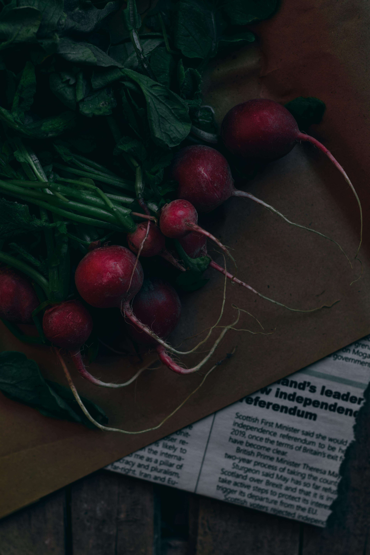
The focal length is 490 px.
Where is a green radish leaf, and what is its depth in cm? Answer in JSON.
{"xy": [163, 111], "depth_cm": 17.8}
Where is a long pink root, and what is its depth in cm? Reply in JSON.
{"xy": [256, 292], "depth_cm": 19.6}
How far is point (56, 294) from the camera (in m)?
0.185
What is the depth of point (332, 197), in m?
0.206
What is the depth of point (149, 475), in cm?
20.7
